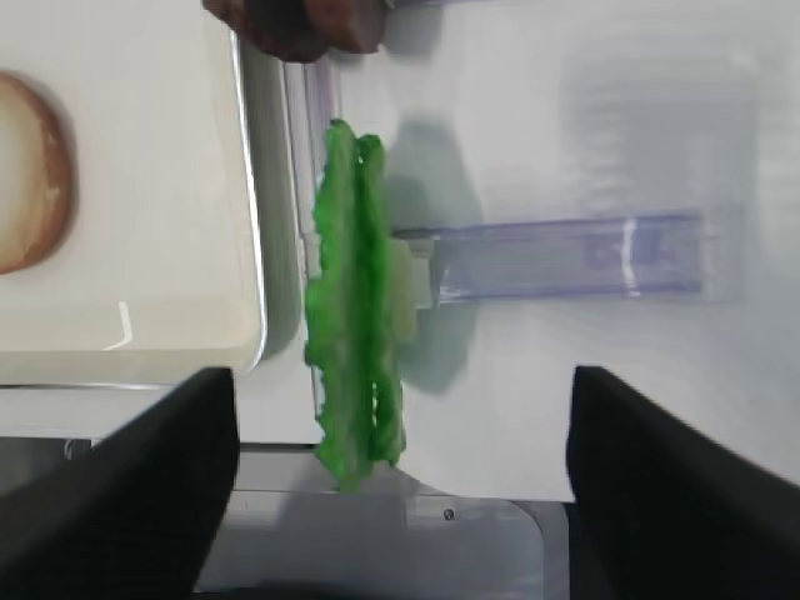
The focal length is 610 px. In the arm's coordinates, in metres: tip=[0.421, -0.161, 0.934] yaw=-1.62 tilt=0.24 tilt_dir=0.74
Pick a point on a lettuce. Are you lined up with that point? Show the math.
Lettuce: at (355, 324)
Going straight down, the gripper lands at: (459, 265)
Error right in the picture: about -0.021 m
Error up in the picture: about 0.003 m
Picture right, in the arm's axes = (cos(yaw), sin(yaw)) = (cos(-1.62), sin(-1.62)) = (-0.049, -0.999)
Picture up, in the arm's axes = (-sin(yaw), cos(yaw)) = (0.999, -0.049)
Move = error right * picture right + error up * picture up = -0.021 * (-0.049, -0.999) + 0.003 * (0.999, -0.049) = (0.004, 0.021) m
Goal = tip + move = (0.421, -0.161) + (0.004, 0.021) = (0.425, -0.140) m
Distance to move = sqrt(0.004^2 + 0.021^2) = 0.021 m
Lined up (within 0.02 m)? 0.021 >= 0.02, so no
